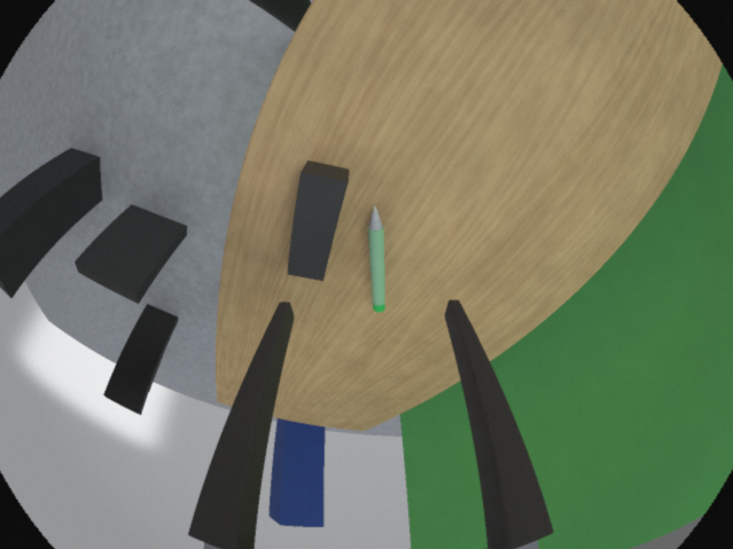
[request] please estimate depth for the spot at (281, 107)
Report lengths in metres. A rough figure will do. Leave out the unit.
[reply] 0.17
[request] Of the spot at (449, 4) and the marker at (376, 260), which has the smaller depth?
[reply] spot at (449, 4)
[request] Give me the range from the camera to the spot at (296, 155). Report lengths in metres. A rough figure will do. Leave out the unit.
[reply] 0.20
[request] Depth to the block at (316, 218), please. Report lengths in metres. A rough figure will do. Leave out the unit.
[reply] 0.21
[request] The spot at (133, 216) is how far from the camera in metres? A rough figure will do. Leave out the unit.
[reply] 1.05
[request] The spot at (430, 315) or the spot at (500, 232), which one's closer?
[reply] spot at (500, 232)
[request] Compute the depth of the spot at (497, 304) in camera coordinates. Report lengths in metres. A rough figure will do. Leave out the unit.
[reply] 0.34
